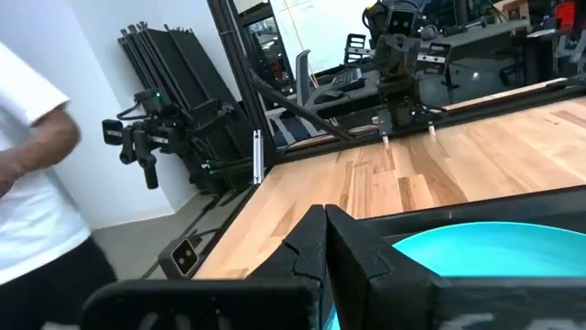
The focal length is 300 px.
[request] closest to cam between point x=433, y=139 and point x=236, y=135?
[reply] point x=433, y=139
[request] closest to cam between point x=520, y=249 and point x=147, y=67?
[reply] point x=520, y=249
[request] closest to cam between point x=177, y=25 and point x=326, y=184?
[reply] point x=326, y=184
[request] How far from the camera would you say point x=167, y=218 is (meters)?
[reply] about 3.16 m
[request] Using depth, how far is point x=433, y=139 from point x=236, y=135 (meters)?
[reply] about 2.90 m
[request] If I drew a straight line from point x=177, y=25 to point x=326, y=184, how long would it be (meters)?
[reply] about 3.49 m
